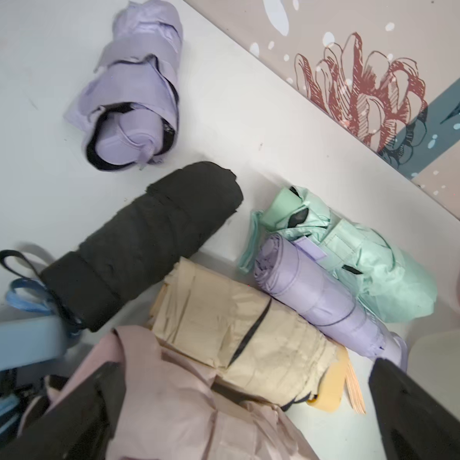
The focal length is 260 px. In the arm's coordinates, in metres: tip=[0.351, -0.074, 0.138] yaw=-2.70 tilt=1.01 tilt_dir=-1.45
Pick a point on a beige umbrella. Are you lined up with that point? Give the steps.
Beige umbrella: at (242, 319)
Spot straight below the gripper: (189, 368)
Error right in the picture ≈ 0.037 m
Error up in the picture ≈ 0.029 m
Picture right, in the arm's axes = (cos(yaw), sin(yaw)) = (cos(-2.70), sin(-2.70)) = (-0.904, -0.427)
Picture up, in the arm's axes = (-sin(yaw), cos(yaw)) = (0.427, -0.904)
Move = error right × picture right + error up × picture up = 0.037 × (-0.904, -0.427) + 0.029 × (0.427, -0.904) = (-0.021, -0.042) m
Target = tip + move = (0.351, -0.074) + (-0.021, -0.042) = (0.330, -0.116) m
Distance to move = √((-0.021)² + (-0.042)²) = 0.047 m
Lined up (within 0.02 m)? 0.047 ≥ 0.02, so no
